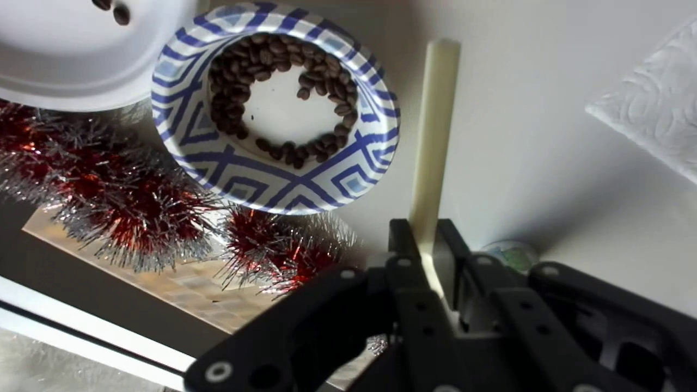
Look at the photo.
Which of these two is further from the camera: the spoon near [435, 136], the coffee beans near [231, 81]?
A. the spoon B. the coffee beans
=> B
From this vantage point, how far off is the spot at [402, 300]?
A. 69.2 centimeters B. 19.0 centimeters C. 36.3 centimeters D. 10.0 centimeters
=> D
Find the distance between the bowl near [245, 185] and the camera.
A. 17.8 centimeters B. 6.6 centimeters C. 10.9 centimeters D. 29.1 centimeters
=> D
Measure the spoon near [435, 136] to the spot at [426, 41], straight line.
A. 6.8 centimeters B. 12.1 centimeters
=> B
